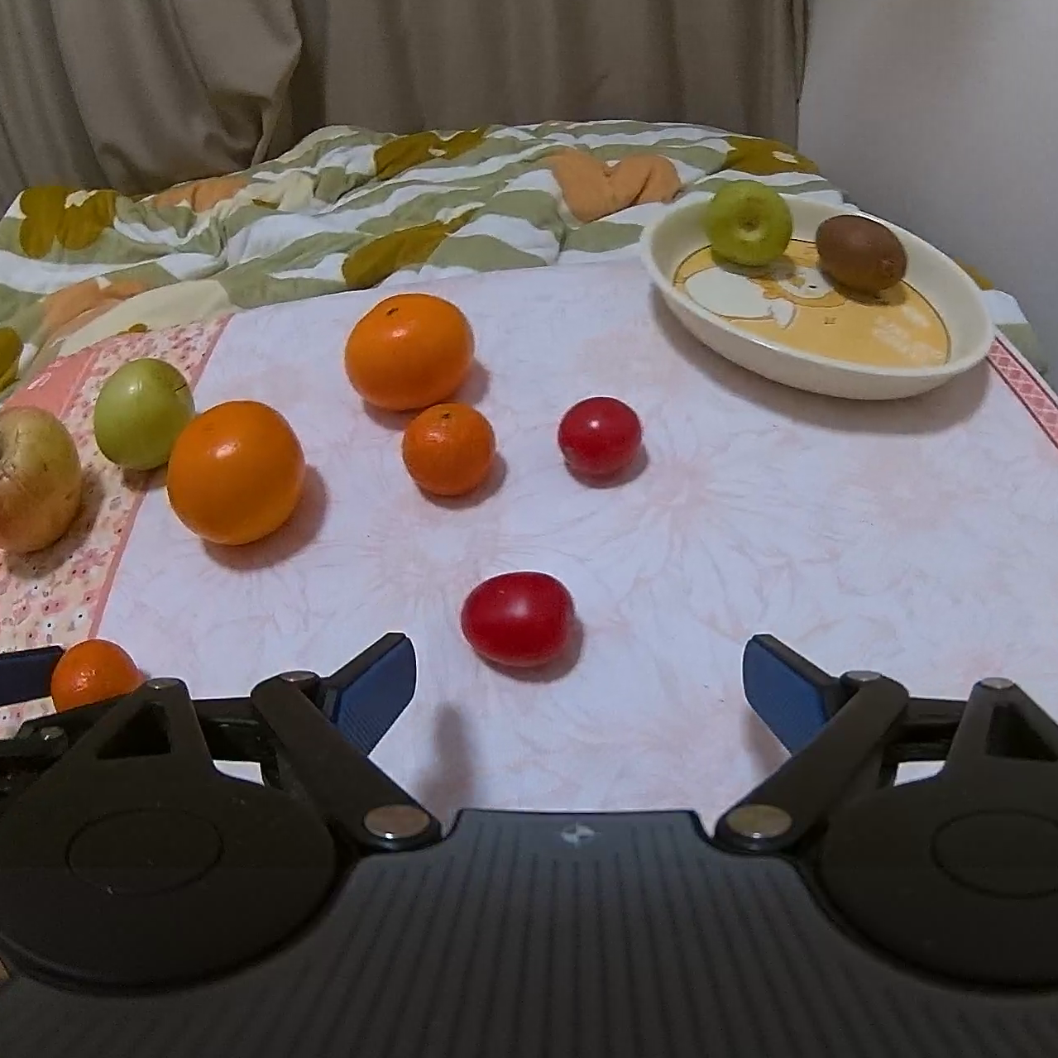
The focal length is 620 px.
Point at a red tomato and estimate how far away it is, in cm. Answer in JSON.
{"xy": [517, 617], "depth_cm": 17.9}
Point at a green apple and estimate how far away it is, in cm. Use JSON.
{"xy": [749, 222], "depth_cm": 31.9}
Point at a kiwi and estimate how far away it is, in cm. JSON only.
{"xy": [860, 251], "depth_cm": 30.3}
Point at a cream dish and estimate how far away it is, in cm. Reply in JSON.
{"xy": [815, 364], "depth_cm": 23.7}
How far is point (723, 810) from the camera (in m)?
0.158
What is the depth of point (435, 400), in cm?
26.4
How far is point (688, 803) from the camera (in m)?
0.159
